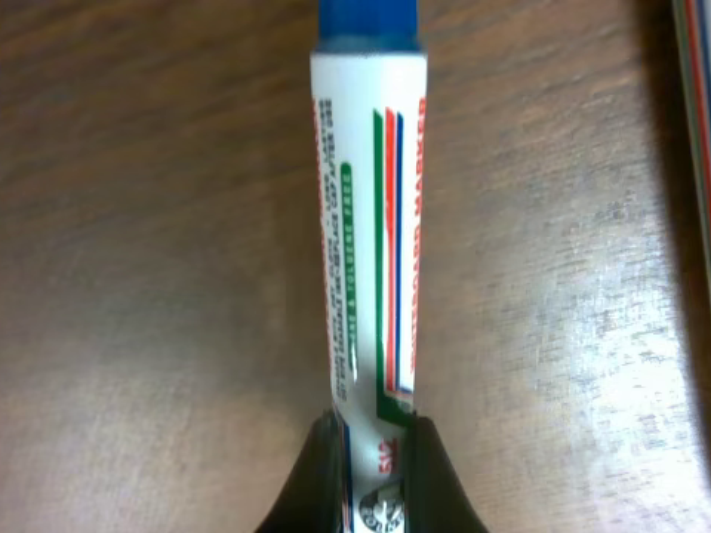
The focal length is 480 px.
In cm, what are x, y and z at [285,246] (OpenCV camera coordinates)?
(-1.3, -0.4, 9.0)

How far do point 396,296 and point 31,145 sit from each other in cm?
6.7

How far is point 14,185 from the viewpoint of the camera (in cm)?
8.7

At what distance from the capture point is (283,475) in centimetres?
11.6

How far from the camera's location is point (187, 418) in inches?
4.29

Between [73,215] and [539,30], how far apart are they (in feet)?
0.28

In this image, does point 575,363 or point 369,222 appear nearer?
point 369,222

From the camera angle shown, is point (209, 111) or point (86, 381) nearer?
point (209, 111)

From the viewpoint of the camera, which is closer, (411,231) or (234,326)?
(411,231)

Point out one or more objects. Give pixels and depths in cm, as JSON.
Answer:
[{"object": "whiteboard marker", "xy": [369, 222], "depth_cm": 6.8}]

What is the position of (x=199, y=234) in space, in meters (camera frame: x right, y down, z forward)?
(-0.029, -0.006, 0.089)

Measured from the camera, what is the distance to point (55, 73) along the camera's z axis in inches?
3.09

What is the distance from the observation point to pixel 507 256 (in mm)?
89

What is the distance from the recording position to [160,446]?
11.3cm

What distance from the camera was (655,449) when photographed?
108 mm

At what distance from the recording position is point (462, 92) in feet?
0.25

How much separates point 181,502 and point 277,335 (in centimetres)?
5.7
